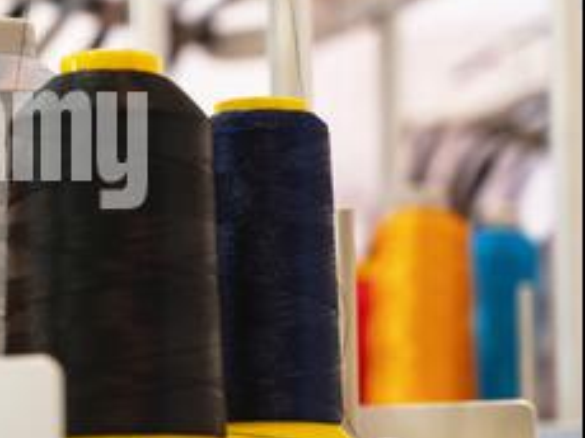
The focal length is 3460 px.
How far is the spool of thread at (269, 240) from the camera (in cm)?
144.2
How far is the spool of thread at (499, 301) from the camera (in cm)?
296.0
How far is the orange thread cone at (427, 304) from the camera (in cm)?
274.1
